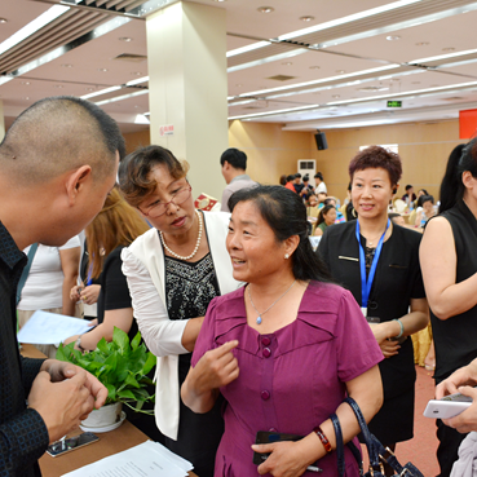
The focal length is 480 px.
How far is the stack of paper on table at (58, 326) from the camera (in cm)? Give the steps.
Opposite edges: (23, 325), (86, 332)
Actual size ≈ 33.2 cm
Apparent size = sqrt((86 - 23)^2 + (332 - 325)^2) = 63 px
Depth = focal length * actual size / apparent size = 480 * 33.2 / 63 = 253.0 cm
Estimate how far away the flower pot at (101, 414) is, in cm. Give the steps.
Opposite edges: (81, 421), (121, 410)
Actual size ≈ 15.5 cm
Apparent size = sqrt((121 - 81)^2 + (421 - 410)^2) = 41 px
Depth = focal length * actual size / apparent size = 480 * 15.5 / 41 = 181.5 cm
